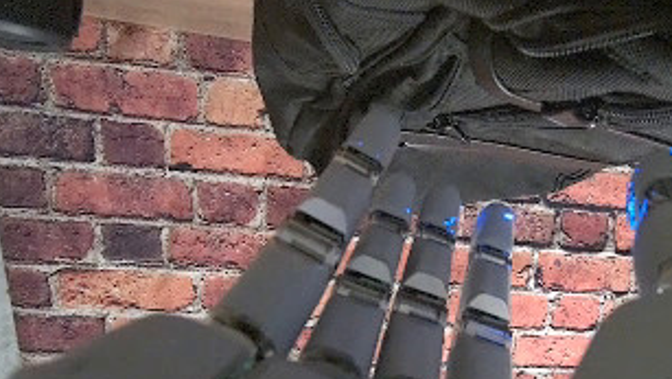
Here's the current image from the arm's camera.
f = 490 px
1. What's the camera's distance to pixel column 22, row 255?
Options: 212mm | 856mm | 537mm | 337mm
856mm
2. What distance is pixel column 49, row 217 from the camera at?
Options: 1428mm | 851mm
851mm
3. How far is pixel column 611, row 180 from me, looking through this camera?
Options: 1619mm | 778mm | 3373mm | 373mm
778mm
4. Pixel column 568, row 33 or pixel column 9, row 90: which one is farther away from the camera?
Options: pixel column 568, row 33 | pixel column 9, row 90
pixel column 9, row 90
